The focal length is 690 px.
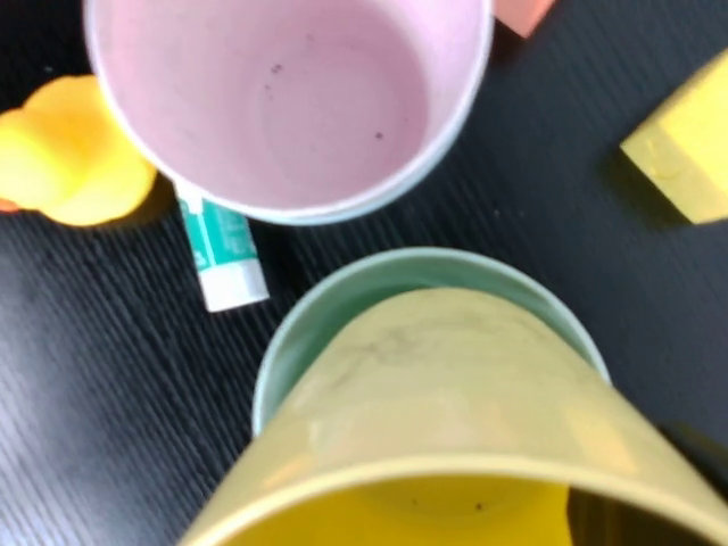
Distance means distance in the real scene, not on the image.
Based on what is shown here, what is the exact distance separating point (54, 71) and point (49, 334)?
0.094m

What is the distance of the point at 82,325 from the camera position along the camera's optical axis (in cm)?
24.7

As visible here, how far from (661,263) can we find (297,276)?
12.4 cm

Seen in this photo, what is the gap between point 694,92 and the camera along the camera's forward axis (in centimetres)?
20.8

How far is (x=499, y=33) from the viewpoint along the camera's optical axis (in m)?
0.236

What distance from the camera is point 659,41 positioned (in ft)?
0.768

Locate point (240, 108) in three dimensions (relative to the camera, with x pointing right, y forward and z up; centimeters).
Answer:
(-3.8, 22.9, 5.7)

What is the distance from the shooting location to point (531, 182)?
0.774 ft

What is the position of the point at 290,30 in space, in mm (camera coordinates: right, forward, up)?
(-22, 234, 85)

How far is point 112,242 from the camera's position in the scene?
246mm

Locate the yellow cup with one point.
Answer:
(455,421)

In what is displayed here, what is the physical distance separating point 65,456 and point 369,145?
15.4cm

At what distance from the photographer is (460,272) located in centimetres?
22.4

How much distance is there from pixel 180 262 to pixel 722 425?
7.64 inches

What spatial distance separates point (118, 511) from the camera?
0.247 metres
